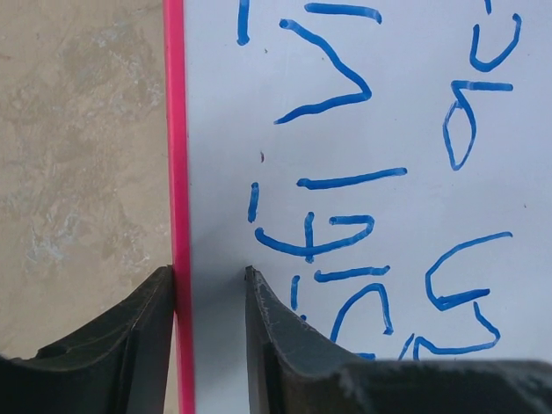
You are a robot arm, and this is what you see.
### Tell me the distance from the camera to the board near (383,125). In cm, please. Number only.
16.0

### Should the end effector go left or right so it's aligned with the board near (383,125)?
right

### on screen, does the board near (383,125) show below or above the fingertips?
above

